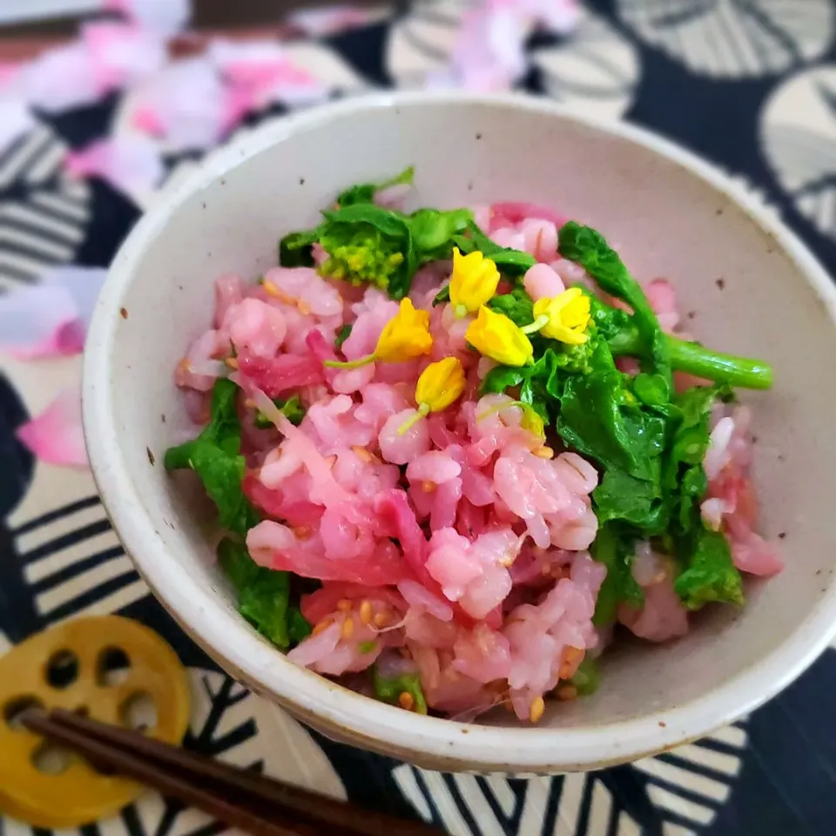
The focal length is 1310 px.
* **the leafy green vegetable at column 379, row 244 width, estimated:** 0.015 metres
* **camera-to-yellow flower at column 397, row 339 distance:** 0.203 metres
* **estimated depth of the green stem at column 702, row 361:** 0.218 metres
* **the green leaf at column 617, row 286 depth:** 0.217 metres
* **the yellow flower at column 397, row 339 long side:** 0.017 metres
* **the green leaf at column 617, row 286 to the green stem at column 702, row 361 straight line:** 0.019 metres
